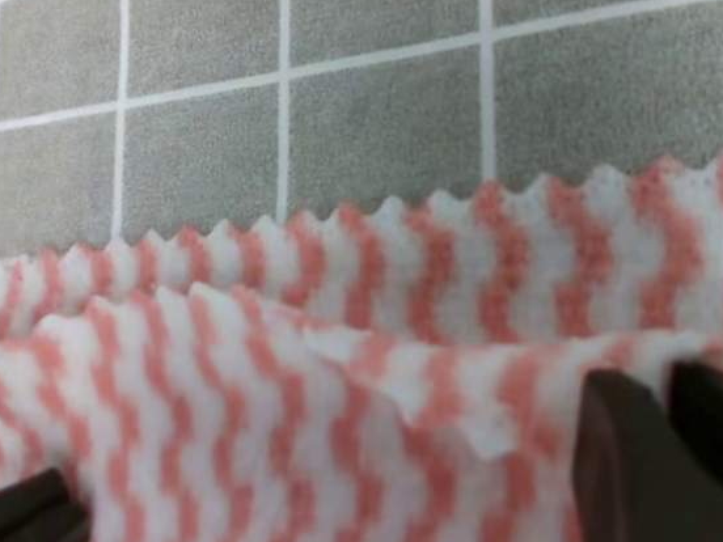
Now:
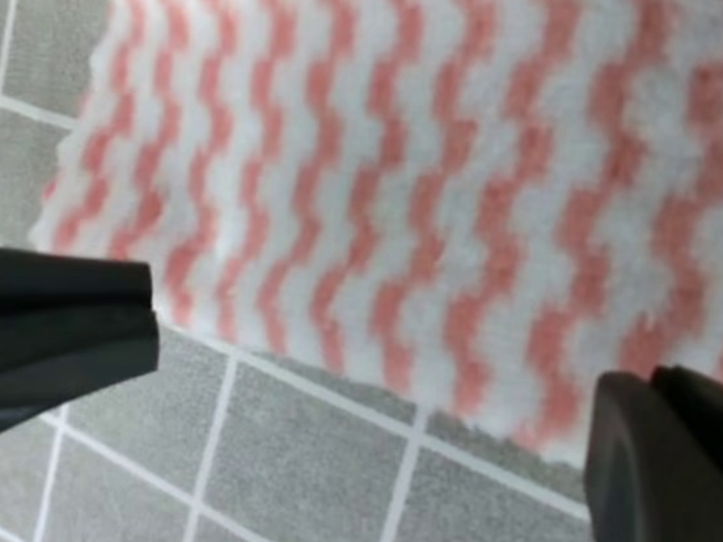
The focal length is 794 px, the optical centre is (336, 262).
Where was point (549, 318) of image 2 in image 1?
out of view
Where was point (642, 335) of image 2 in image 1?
out of view
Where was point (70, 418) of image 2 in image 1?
out of view
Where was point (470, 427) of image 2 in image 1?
out of view
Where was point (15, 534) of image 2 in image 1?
out of view
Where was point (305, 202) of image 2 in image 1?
out of view
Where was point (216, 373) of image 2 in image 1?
out of view
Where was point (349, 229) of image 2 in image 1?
out of view
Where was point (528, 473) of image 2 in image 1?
out of view
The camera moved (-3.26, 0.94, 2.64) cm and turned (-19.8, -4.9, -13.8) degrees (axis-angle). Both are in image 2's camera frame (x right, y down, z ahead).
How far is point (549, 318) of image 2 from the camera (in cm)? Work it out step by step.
Match in image 1: out of view, so can't triangulate
Estimated depth ≈ 14.8 cm
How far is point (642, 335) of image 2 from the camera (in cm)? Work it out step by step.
Match in image 1: out of view, so can't triangulate
Estimated depth ≈ 14.0 cm
